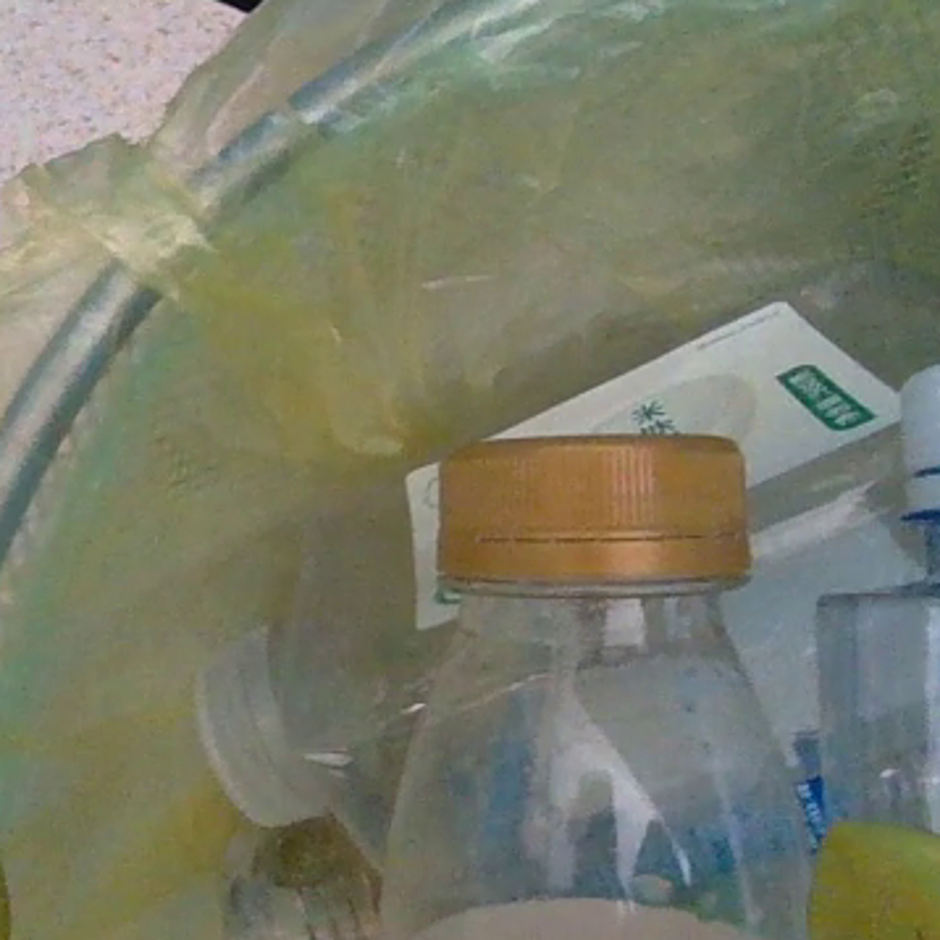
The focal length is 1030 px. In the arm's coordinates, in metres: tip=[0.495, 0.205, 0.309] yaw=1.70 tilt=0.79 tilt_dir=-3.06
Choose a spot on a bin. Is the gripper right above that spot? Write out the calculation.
Bin: at (129, 219)
Where the gripper would land: (391, 864)
Gap right in the image ~ -0.032 m
Gap up in the image ~ 0.074 m
Image right, in the arm's axes = (cos(yaw), sin(yaw)) = (cos(1.70), sin(1.70)) = (-0.129, 0.992)
Image up, in the arm's axes = (-sin(yaw), cos(yaw)) = (-0.992, -0.129)
Move = gap right * image right + gap up * image up = -0.032 * (-0.129, 0.992) + 0.074 * (-0.992, -0.129) = (-0.069, -0.041) m
Target = tip + move = (0.495, 0.205) + (-0.069, -0.041) = (0.426, 0.164) m
Length of the move = sqrt((-0.069)**2 + (-0.041)**2) = 0.080 m
Lined up (within 0.02 m)? 0.080 >= 0.02, so no
